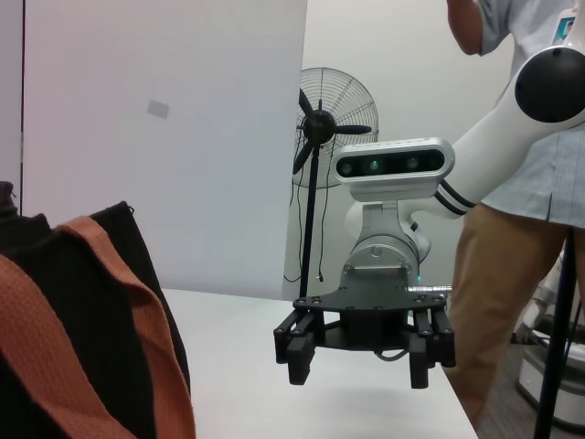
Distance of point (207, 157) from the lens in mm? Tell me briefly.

Approximately 852 millimetres.

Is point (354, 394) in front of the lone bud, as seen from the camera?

There isn't a lone bud in this view.

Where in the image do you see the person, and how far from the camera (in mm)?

(521, 238), 1004 millimetres

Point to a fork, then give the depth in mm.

I'd need a view that shows the fork, and this one doesn't.

